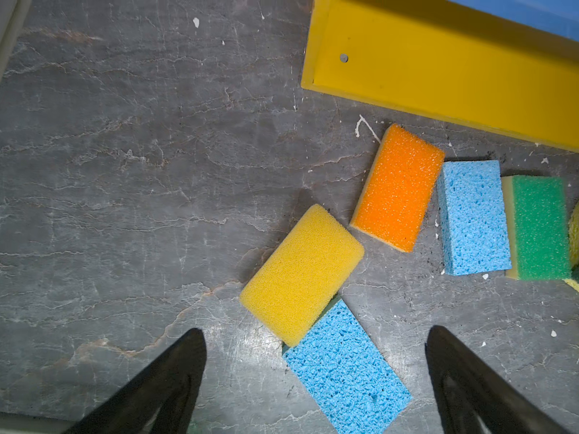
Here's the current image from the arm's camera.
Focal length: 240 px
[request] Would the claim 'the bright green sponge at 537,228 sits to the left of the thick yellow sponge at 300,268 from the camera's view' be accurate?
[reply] No
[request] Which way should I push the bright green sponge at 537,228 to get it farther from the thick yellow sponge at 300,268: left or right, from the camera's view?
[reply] Right
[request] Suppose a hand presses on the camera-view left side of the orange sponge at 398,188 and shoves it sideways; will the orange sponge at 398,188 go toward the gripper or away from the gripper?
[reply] Away from the gripper
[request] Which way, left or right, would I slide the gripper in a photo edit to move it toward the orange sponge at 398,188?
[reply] Right
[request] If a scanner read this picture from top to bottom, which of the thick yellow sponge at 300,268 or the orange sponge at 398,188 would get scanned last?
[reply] The thick yellow sponge
